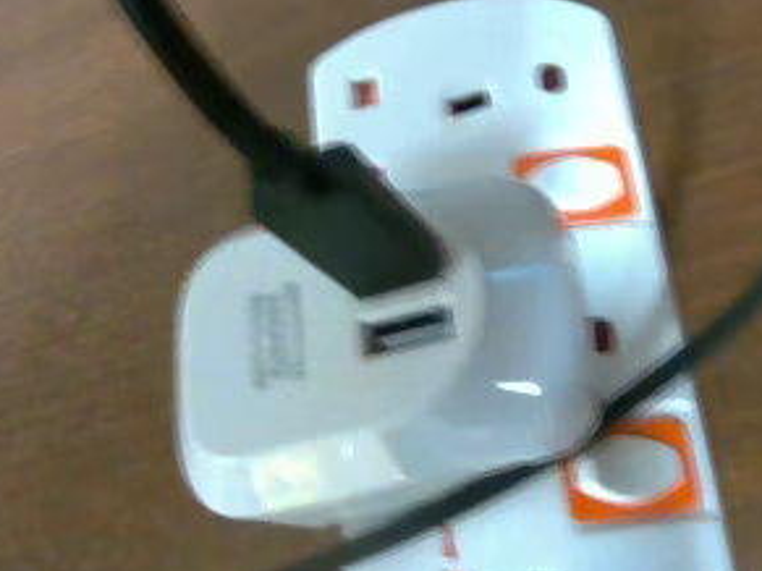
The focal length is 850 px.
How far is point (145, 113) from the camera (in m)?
0.247
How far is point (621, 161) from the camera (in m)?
0.165
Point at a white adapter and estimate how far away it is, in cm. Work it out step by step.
Location: (360, 402)
Endpoints: (180, 405), (582, 311)
Size in pixels = √((582 - 180)² + (405 - 311)²) = 413 px
True size ≈ 6.6 cm
Distance = focal length · true size / size in pixels = 850 · 6.6 / 413 = 13.6 cm
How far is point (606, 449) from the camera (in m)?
0.145
